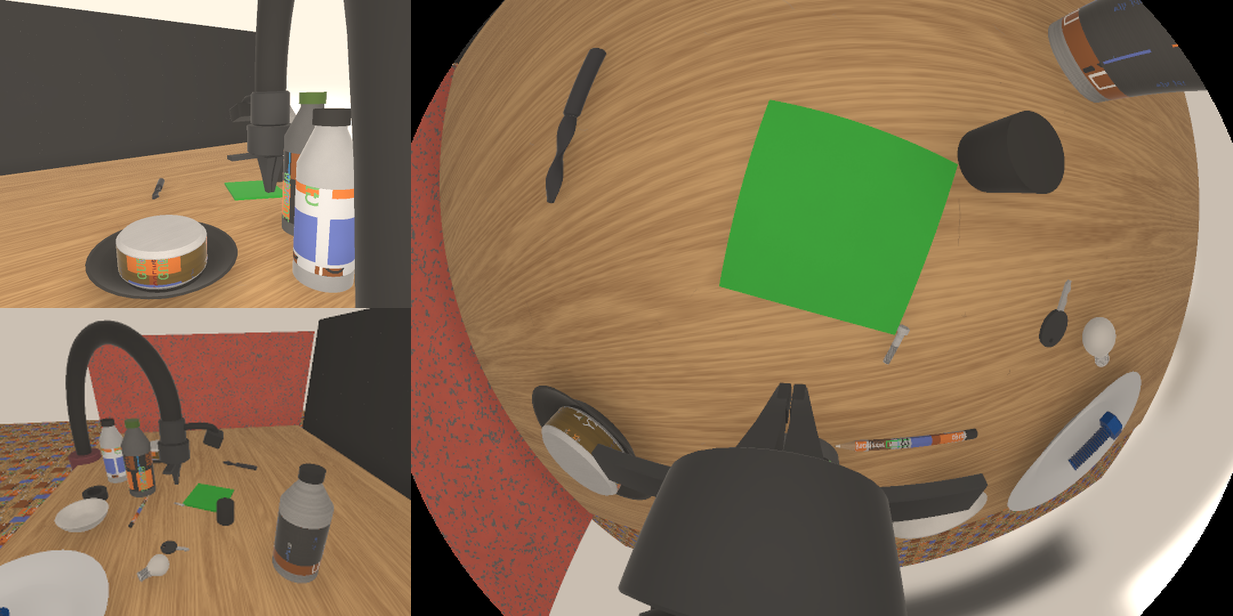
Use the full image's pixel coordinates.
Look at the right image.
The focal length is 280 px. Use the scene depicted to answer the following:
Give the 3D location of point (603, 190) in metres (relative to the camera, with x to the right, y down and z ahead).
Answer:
(-0.118, -0.064, 0.106)

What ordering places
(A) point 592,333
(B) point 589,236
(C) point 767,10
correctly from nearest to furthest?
(C) point 767,10 → (B) point 589,236 → (A) point 592,333

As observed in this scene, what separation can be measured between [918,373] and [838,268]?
0.077 metres

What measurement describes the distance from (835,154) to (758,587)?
0.434ft

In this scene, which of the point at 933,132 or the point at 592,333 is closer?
the point at 933,132

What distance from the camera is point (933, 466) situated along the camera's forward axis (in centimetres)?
18.3

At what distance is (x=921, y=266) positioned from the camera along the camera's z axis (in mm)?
121

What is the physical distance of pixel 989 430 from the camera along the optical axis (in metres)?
0.171

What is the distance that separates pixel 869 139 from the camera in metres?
0.101

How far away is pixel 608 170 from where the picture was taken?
0.102 m

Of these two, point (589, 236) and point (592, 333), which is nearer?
point (589, 236)

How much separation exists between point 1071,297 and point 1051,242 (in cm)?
4.7

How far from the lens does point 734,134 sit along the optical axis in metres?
0.102

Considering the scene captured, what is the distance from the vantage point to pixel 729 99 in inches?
3.74

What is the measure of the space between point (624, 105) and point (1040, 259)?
0.806ft

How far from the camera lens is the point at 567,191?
103 mm

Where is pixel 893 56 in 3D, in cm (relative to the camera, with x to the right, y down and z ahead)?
(3.3, -11.8, 8.8)
